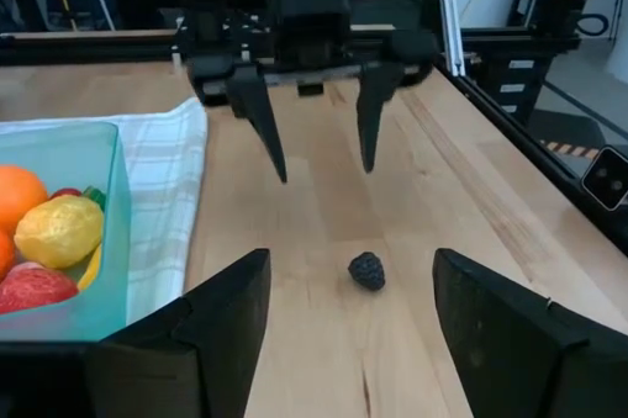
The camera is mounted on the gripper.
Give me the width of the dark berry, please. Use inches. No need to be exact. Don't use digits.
one inch
